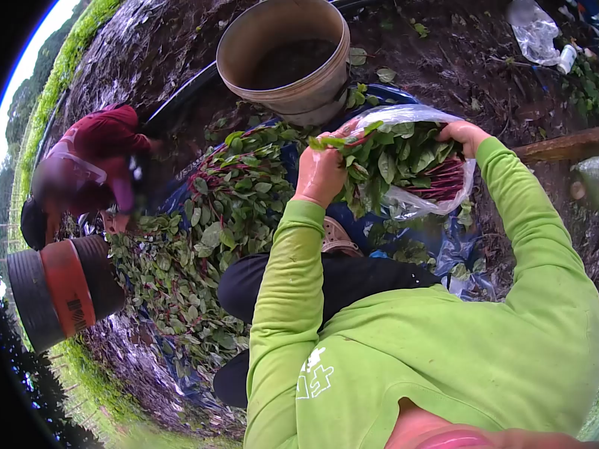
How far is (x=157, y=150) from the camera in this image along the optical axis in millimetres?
841

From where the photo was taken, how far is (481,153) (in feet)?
1.02

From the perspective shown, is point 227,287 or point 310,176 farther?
point 227,287

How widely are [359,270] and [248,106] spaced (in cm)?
71.3

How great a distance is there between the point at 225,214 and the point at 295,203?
57.0 centimetres

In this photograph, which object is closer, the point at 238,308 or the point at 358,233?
the point at 238,308

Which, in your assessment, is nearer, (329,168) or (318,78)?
(329,168)

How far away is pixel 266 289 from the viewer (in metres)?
0.32

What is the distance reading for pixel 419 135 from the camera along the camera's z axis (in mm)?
412

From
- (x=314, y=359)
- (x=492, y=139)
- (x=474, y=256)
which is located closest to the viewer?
(x=314, y=359)

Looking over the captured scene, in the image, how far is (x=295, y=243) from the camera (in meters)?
0.33

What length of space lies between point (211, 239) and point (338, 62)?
0.71 m

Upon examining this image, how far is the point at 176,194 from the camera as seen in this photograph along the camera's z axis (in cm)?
90.4

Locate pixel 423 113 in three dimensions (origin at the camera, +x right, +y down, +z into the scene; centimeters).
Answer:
(23.6, -22.1, 36.4)

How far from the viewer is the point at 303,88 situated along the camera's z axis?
405 mm

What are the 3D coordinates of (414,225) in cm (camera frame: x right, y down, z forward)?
(38.4, 0.5, 70.1)

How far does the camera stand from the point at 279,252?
33.6 centimetres

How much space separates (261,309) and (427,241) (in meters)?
0.62

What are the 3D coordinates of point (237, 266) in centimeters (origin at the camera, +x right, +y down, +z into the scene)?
(-11.6, 7.7, 40.7)

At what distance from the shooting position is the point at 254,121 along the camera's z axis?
2.626ft

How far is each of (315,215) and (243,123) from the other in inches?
25.22

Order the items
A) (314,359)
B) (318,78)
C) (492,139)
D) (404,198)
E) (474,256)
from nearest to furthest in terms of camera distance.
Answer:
1. (314,359)
2. (492,139)
3. (318,78)
4. (404,198)
5. (474,256)

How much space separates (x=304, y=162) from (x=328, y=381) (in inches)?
12.40
